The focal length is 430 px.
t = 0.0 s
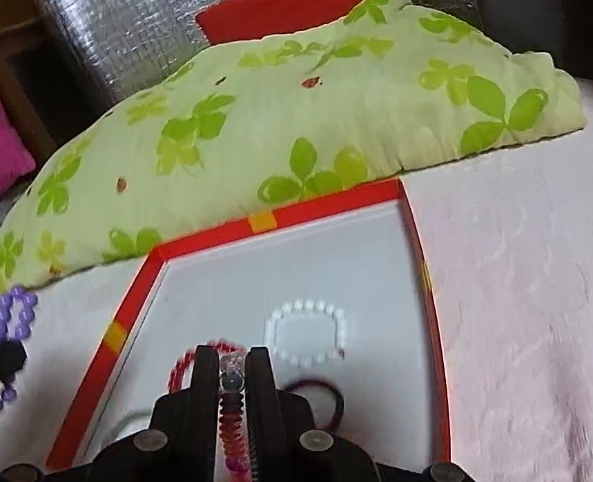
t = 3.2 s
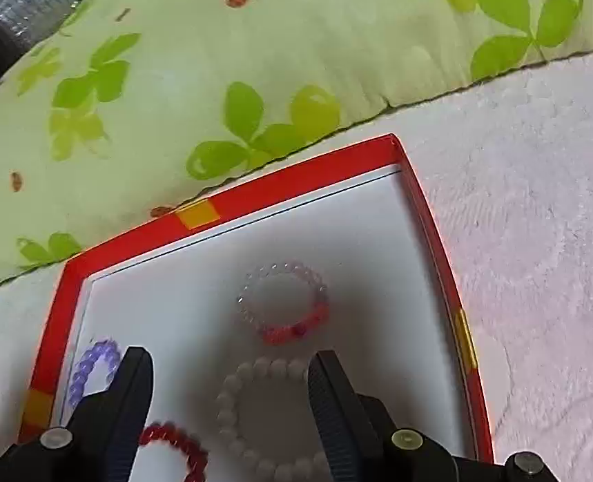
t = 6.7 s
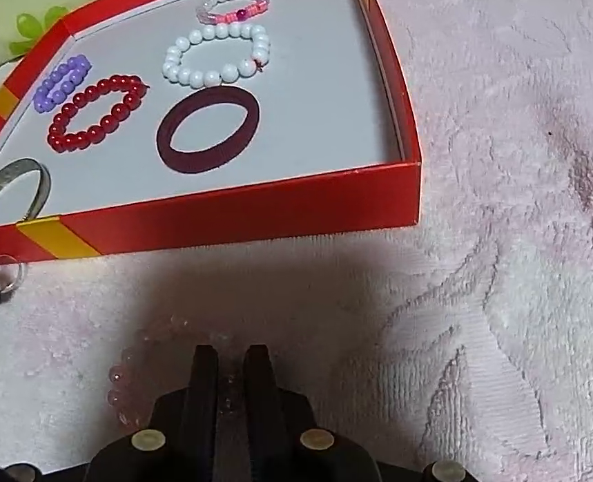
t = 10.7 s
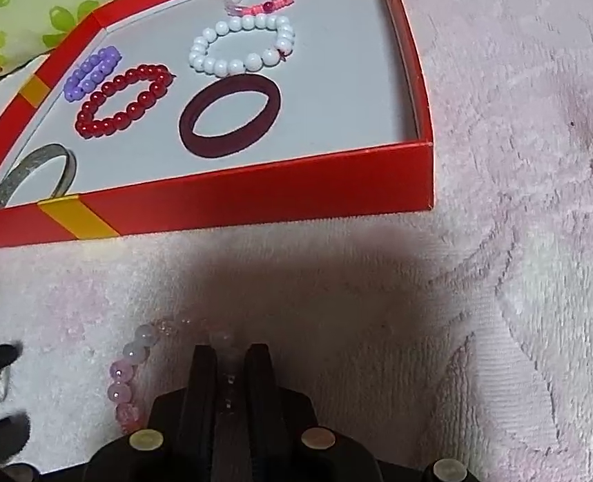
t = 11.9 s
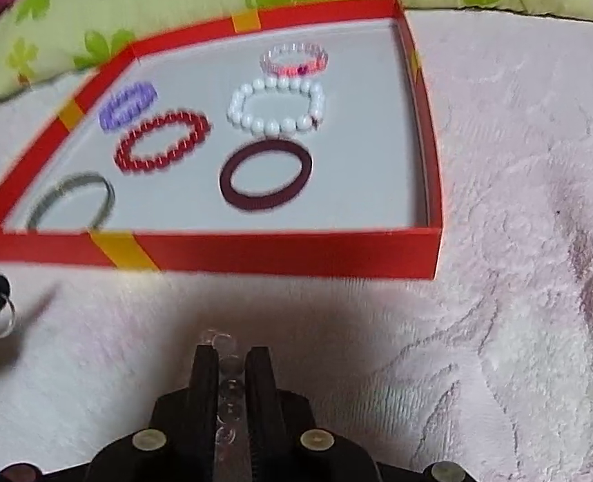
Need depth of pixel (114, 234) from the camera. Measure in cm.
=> 17.6
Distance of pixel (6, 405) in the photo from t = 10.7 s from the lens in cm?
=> 13.5
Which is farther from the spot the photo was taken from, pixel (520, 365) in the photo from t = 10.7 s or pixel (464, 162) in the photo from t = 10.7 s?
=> pixel (464, 162) in the photo from t = 10.7 s
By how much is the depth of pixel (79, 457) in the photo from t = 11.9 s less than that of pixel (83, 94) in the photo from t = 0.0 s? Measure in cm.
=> 89.5
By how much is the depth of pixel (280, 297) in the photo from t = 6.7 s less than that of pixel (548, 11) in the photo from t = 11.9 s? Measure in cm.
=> 19.8
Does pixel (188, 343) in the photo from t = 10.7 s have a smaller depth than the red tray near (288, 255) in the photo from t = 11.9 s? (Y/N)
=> Y.
